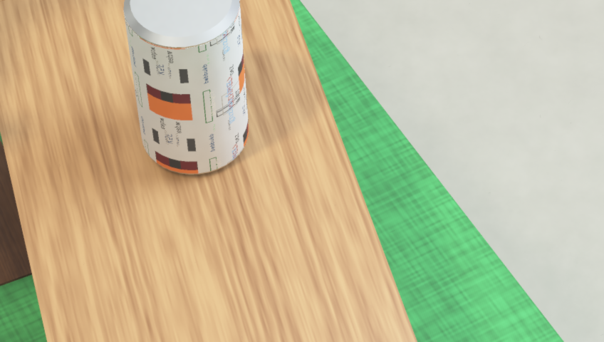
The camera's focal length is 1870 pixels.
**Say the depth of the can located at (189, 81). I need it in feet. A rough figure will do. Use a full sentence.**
From where the picture was taken, the can located at (189, 81) is about 3 feet away.

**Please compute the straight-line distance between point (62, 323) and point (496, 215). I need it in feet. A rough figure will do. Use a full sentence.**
The segment joining point (62, 323) and point (496, 215) has a length of 4 feet.

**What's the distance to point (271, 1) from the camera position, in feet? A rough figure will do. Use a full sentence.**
Point (271, 1) appears at a camera distance of 4 feet.

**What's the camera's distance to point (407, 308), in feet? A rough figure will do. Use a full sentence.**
The camera is separated from point (407, 308) by 4 feet.

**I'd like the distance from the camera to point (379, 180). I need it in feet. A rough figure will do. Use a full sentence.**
The distance from the camera to point (379, 180) is 4 feet.

